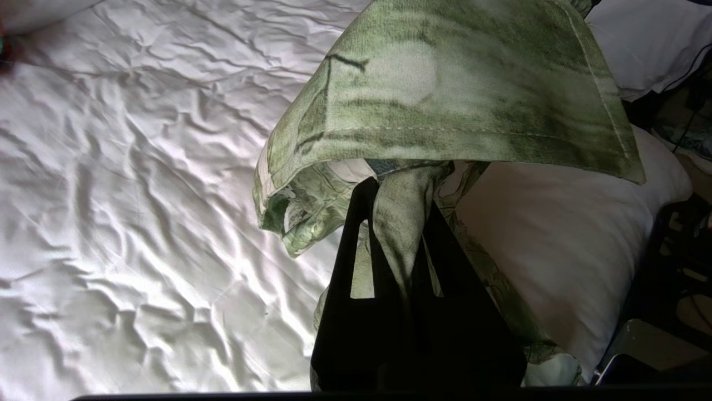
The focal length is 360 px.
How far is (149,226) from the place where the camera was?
50.0 centimetres

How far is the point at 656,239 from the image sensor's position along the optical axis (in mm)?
514

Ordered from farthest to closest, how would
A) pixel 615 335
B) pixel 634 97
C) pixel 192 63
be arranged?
1. pixel 634 97
2. pixel 192 63
3. pixel 615 335

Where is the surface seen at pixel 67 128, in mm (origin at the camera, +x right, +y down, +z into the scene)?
(-453, -126, 569)

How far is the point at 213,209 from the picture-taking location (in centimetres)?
51.7

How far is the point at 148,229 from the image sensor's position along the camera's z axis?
498mm

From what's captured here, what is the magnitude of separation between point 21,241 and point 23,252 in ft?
0.051

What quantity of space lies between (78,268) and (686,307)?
800 millimetres

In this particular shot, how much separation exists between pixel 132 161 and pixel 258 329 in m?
0.328

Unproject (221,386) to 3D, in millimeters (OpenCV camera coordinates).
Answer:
(-150, 202, 410)

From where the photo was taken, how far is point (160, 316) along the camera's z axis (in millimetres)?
453

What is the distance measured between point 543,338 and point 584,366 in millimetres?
71

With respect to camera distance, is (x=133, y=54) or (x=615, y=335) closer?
(x=615, y=335)

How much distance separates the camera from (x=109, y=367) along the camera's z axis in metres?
0.423

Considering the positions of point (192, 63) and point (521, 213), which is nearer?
point (521, 213)

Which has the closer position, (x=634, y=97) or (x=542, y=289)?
(x=542, y=289)

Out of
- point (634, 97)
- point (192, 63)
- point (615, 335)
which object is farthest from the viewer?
point (634, 97)

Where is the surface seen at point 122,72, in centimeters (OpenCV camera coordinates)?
(-40.4, -23.7, 62.7)

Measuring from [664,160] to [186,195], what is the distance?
75.1 cm

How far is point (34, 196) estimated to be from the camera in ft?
1.696

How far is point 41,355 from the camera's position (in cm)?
43.0

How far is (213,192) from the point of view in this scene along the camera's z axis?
20.86 inches

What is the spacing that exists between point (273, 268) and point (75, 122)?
41.4cm
